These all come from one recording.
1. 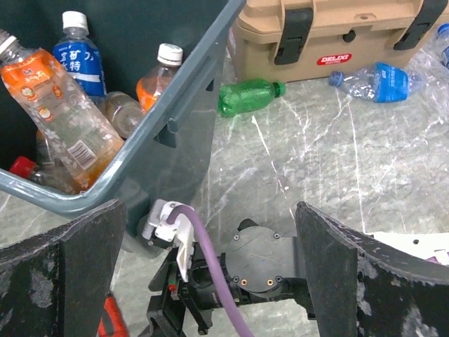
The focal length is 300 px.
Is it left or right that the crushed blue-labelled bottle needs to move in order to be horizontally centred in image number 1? left
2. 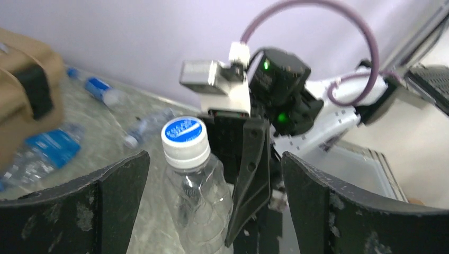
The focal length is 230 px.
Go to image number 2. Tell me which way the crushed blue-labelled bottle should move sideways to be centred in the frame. right
